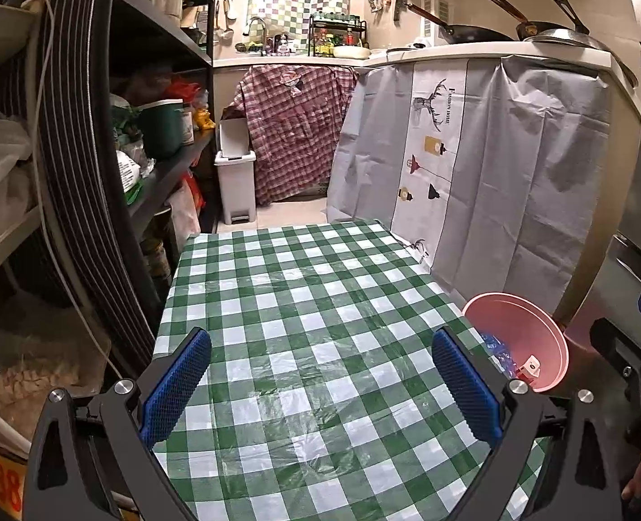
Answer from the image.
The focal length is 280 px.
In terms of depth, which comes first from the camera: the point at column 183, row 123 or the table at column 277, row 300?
table at column 277, row 300
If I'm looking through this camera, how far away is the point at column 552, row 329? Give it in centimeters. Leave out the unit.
39.4
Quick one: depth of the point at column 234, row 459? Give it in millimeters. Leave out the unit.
213
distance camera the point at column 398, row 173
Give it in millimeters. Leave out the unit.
1054
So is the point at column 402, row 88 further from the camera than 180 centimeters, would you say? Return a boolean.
False
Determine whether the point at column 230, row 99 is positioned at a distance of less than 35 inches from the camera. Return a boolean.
False
